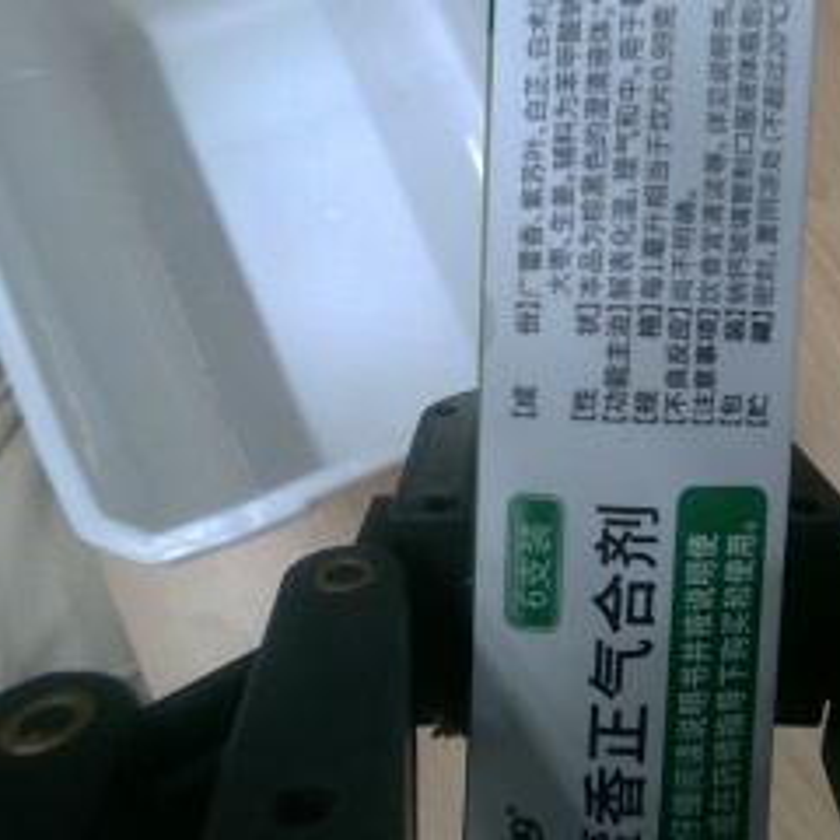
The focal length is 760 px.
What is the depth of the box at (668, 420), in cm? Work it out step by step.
Physical size: about 2.9 cm
Opposite edges: (482, 413), (790, 425)
Size in pixels = sqrt((790 - 482)^2 + (425 - 413)^2) = 308 px
Depth = focal length * physical size / size in pixels = 760 * 2.9 / 308 = 7.2 cm
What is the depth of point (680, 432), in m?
0.07
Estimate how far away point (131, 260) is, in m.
0.30
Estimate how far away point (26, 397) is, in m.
0.19
